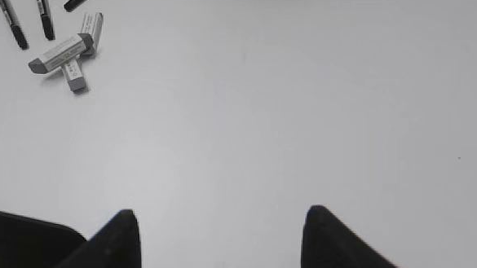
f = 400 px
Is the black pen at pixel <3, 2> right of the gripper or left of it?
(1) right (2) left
2
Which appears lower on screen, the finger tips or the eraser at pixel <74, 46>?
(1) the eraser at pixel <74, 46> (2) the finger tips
2
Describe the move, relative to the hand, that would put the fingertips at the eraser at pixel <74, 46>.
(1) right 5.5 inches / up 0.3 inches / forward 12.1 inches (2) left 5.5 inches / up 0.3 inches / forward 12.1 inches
2
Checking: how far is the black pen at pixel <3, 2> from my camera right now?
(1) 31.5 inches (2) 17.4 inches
2
